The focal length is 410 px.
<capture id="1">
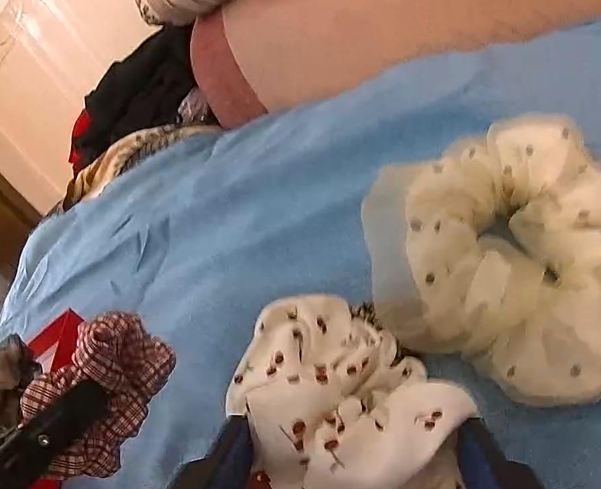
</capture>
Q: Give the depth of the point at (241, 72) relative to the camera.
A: Depth: 516 mm.
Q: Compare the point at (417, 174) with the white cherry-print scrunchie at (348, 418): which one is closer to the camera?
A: The white cherry-print scrunchie at (348, 418), it seems.
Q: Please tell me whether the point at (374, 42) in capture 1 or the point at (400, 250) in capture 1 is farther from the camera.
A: The point at (374, 42) in capture 1 is farther.
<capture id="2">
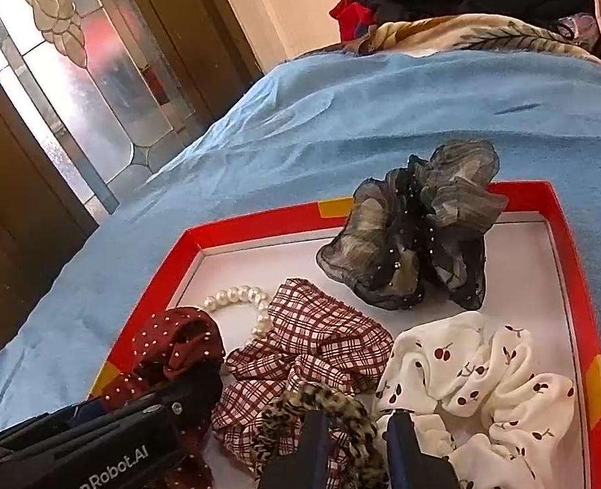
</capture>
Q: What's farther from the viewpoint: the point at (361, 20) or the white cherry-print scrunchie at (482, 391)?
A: the point at (361, 20)
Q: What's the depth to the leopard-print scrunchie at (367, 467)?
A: The leopard-print scrunchie at (367, 467) sits about 112 mm away.
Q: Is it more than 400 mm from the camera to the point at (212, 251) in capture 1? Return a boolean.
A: False
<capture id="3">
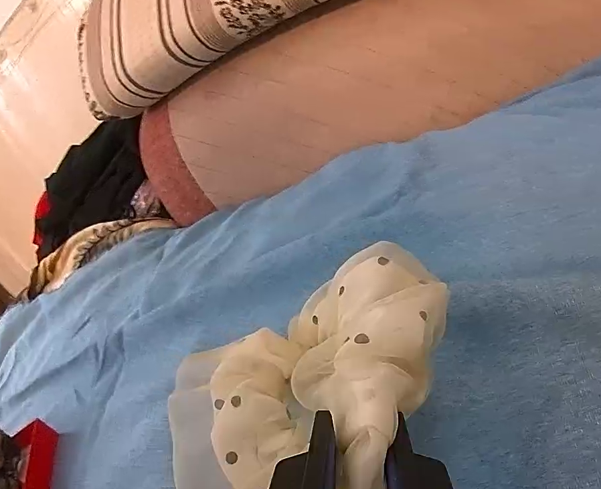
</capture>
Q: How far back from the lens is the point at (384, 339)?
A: 115 mm or so.
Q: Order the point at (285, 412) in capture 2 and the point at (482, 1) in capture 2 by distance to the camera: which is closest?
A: It's the point at (285, 412) in capture 2.
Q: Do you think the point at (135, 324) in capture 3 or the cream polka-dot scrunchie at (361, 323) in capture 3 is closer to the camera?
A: The closer one is the cream polka-dot scrunchie at (361, 323) in capture 3.
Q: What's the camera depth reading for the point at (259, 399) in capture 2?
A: 160 mm or so.
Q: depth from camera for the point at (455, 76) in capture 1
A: The point at (455, 76) in capture 1 sits about 329 mm away.
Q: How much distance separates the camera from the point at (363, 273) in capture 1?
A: Close to 216 mm.
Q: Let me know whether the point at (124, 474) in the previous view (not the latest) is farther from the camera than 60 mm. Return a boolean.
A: True
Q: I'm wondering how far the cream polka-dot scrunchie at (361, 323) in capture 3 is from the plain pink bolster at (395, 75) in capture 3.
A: ~380 mm
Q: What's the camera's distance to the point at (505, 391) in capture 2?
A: Roughly 124 mm.
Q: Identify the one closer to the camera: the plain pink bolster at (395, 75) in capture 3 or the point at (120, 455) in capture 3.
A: The closer one is the point at (120, 455) in capture 3.
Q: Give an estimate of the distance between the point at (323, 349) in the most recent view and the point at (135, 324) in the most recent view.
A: That's roughly 302 mm.
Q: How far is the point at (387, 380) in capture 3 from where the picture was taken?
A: That's 104 mm.
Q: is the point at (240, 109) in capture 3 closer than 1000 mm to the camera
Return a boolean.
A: True
